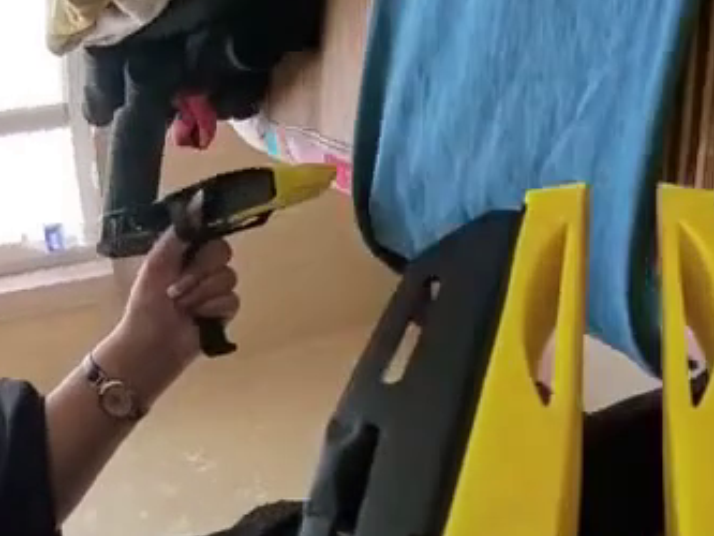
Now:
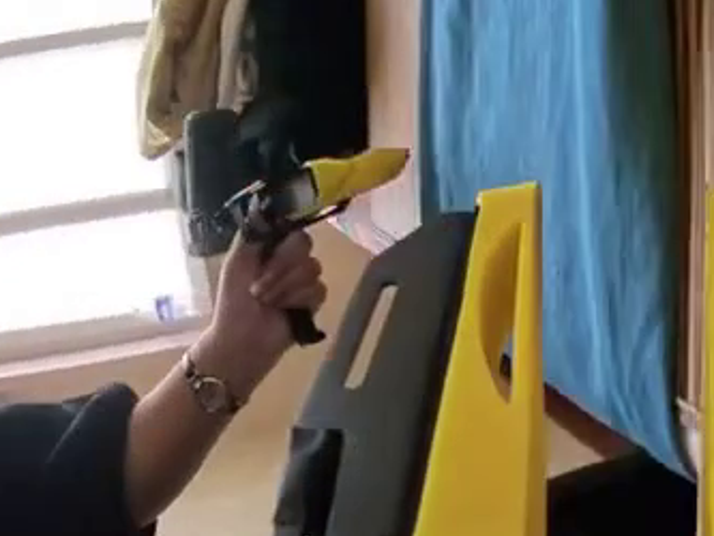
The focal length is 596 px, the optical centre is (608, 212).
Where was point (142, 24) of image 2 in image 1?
out of view
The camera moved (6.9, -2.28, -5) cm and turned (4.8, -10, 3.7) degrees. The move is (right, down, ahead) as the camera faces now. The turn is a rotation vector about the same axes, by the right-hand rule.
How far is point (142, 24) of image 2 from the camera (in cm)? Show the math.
Match in image 1: out of view, so can't triangulate
Depth ≈ 140.8 cm
